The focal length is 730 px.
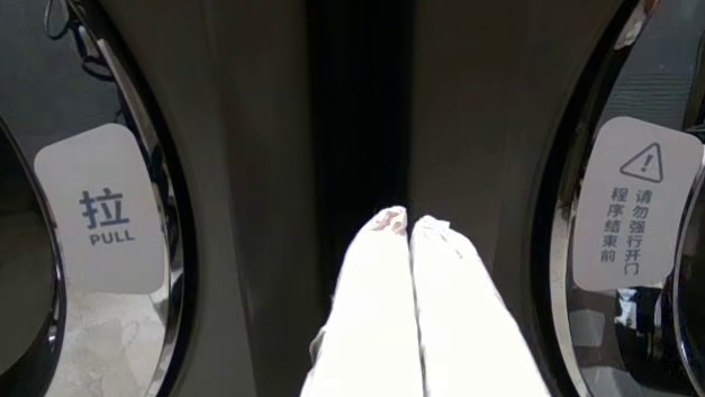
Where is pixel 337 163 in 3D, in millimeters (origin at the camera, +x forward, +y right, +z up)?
(411, -8, 18)

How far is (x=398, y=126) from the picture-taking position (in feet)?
1.268

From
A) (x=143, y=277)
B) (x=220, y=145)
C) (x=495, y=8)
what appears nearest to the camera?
(x=495, y=8)

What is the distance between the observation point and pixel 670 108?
343 millimetres

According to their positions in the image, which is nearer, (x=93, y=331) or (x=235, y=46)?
(x=235, y=46)

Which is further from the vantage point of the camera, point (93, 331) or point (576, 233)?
point (93, 331)

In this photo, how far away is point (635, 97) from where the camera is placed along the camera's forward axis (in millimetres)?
342

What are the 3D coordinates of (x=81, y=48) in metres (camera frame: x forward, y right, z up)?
(0.332, -0.120, 0.065)

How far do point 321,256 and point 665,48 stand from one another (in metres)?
0.209

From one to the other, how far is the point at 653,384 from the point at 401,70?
24.1cm

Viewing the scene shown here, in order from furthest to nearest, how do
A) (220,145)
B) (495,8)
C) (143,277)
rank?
(143,277) → (220,145) → (495,8)

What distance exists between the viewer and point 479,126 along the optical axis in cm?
36.1

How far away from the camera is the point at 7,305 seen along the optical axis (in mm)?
412

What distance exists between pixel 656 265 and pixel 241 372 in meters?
0.249

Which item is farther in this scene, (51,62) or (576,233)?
(576,233)

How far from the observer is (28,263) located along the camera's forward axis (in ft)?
1.298

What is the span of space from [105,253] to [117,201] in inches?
1.34

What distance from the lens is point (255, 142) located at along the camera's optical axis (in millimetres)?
374

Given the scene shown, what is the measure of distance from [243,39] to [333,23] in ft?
0.158

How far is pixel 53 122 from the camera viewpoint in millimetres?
349

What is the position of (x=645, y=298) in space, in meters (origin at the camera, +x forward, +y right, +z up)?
(0.395, 0.159, -0.055)

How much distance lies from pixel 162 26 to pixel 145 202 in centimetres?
9.2

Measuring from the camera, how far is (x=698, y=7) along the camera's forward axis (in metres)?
0.321
